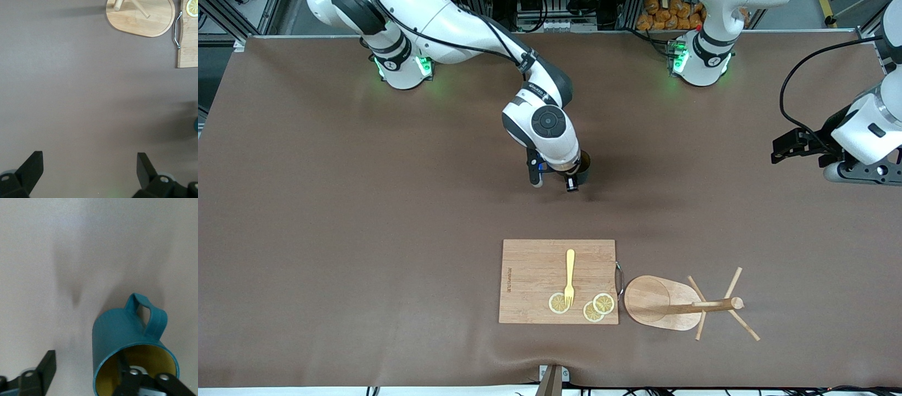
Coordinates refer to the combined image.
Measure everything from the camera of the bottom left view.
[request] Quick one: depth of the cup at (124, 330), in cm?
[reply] Roughly 15 cm
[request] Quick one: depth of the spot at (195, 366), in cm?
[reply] Roughly 25 cm
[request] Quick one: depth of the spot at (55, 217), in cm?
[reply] Roughly 18 cm
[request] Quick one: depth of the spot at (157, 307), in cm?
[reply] Roughly 22 cm
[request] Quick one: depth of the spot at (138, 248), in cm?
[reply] Roughly 20 cm
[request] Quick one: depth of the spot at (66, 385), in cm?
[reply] Roughly 25 cm
